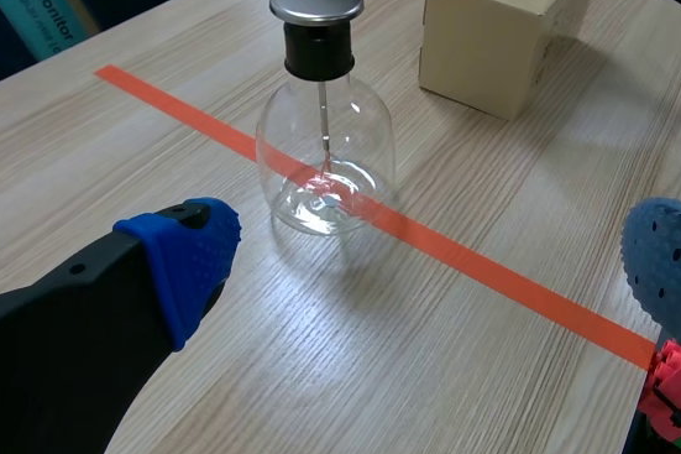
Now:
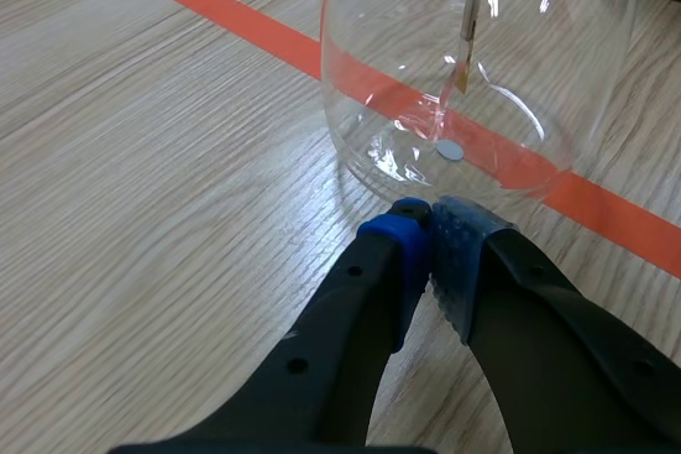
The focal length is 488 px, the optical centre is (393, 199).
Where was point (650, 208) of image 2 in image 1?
[428, 225]
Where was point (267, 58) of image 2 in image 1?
[233, 154]
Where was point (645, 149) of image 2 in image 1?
[433, 195]
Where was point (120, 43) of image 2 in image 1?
[147, 148]
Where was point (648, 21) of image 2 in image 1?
[453, 121]
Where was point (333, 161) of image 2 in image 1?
[269, 210]
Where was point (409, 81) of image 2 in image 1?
[312, 164]
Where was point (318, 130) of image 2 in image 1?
[261, 194]
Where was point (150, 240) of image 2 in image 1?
hidden
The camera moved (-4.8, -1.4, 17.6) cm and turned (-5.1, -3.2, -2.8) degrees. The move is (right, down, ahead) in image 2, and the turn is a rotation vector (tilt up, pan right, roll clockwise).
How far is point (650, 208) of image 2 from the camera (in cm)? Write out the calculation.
In image 1: (428, 225)
Lens distortion: small
Without the rotation = (428, 225) rotated by (5.1, 3.2, 2.8) degrees = (455, 184)
Disparity in x = 455 - 650 = -195 px
Pixels from centre = 455 - 393 = 62 px
Depth = (focal length × move right - pixels from centre × move ahead) / disparity = (488 × (-4.8) - 62 × 17.6) / (-195) = (-2342.4 - 1091.2) / (-195) = -3433.6 / (-195) = 17.6 cm
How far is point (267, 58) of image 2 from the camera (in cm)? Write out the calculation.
In image 1: (233, 154)
Lens distortion: small
Without the rotation = (233, 154) rotated by (5.1, 3.2, 2.8) degrees = (264, 104)
Disparity in y = 104 - 58 = 46 px
Pixels from centre = 104 - 199 = -95 px
Depth = (focal length × move down - pixels from centre × move ahead) / disparity = (488 × (-1.4) - (-95) × 17.6) / 46 = (-683.2 - (-1672)) / 46 = 988.8 / 46 = 21.5 cm
